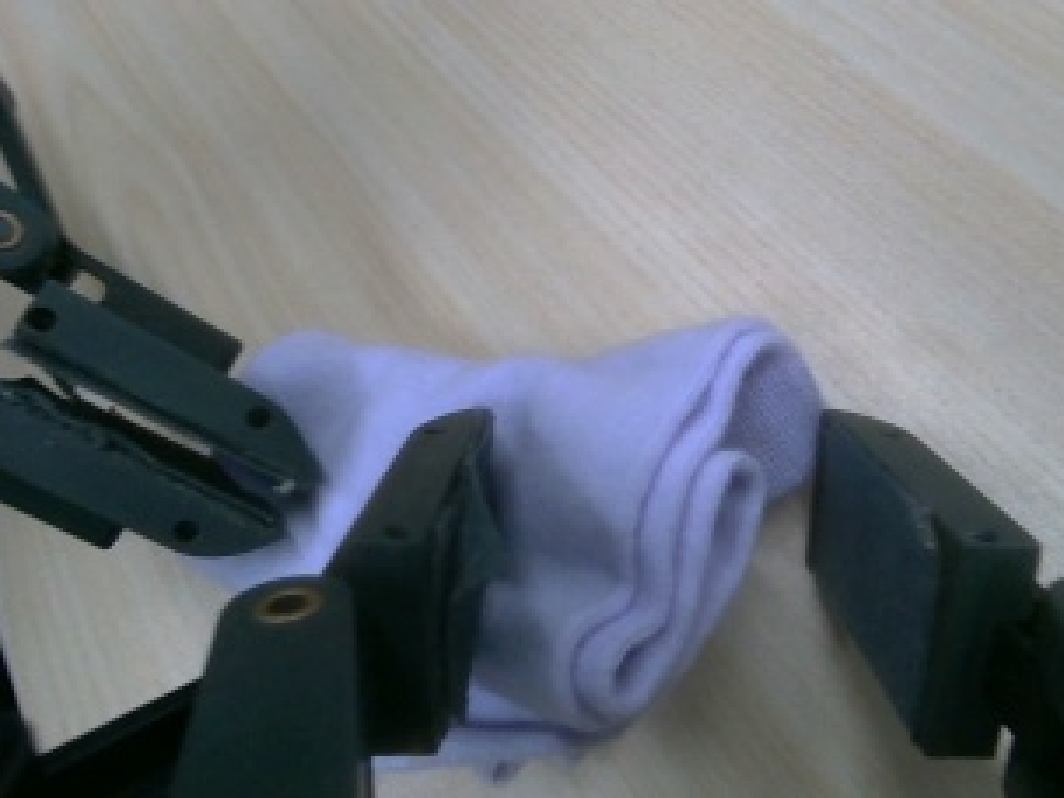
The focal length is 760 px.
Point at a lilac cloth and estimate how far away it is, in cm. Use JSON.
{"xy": [652, 439], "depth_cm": 8.2}
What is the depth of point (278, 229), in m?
0.159
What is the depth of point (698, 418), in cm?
8.3
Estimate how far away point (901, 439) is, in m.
0.082
